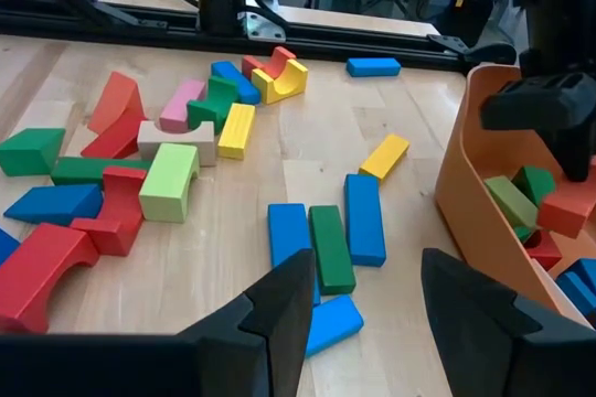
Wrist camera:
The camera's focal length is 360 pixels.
Prompt: Quick one: lateral offset from the jaws to the green block seen at x=336, y=274? I need it in centimetres. No need to be exact. Use signs: + is right.
Response: -1

Prompt: How far forward along the tool axis does the green block seen at x=336, y=274 sit relative to the gripper's fingertips? I need it in centimetres. No need to be exact.
Response: 12

Prompt: What vertical correction in the tool frame aligns the tool tip with the green block seen at x=336, y=274? I need it in centimetres. No need to be exact. Count up as positive.
Response: -8

Prompt: Quick one: fingertip distance to the red block seen at x=113, y=229? I need it in centimetres. No need to be exact.
Response: 19

